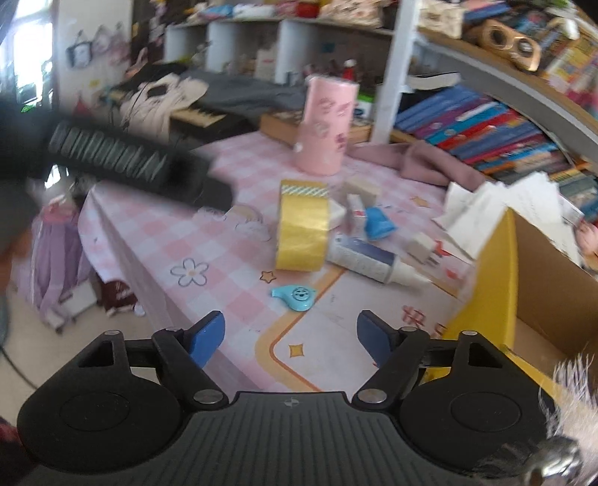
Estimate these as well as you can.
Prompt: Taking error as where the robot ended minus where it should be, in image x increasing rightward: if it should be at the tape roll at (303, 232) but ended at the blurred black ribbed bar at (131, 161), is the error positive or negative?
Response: Negative.

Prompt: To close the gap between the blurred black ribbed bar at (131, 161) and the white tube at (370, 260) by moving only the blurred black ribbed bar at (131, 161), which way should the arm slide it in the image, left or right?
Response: Right.

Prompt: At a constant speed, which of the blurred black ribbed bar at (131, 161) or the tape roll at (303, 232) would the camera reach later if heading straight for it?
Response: The tape roll.

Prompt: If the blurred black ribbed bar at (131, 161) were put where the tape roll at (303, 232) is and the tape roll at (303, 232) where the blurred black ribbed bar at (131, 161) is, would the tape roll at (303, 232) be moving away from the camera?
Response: No.

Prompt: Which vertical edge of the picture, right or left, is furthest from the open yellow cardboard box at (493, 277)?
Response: Left.

